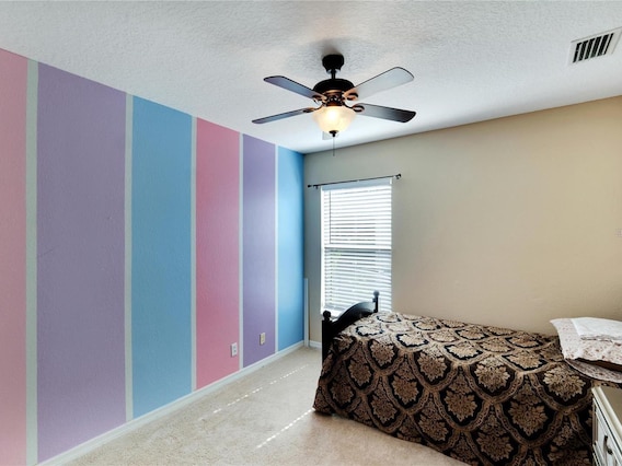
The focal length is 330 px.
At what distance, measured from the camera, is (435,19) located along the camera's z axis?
1590mm

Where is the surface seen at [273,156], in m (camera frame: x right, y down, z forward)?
(-0.43, -0.87, 3.78)

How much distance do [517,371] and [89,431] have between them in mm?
2792

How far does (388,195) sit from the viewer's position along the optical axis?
3.64 metres

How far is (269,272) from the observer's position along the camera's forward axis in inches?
146

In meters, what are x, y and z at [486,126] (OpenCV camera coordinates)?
(1.60, -0.97, 3.04)

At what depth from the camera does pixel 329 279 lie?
410 centimetres

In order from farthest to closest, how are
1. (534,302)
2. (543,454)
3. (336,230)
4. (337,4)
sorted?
(336,230), (534,302), (543,454), (337,4)

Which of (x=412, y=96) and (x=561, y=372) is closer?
(x=561, y=372)

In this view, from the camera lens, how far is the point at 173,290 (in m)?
2.72

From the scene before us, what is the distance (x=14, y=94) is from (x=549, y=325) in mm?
4108

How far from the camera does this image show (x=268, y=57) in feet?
6.30

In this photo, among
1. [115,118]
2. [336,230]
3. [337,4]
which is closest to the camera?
[337,4]

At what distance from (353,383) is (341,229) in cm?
186

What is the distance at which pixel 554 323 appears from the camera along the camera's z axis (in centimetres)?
254

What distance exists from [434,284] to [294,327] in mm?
1751

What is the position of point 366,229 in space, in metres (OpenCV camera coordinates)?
(0.63, -0.04, 3.79)

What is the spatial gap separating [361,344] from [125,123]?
2448mm

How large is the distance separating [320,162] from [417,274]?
1.77m

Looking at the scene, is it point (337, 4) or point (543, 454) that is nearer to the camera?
point (337, 4)

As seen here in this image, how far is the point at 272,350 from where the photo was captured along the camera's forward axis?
12.2 ft

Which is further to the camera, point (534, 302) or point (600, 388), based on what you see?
point (534, 302)

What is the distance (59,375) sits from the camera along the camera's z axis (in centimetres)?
205
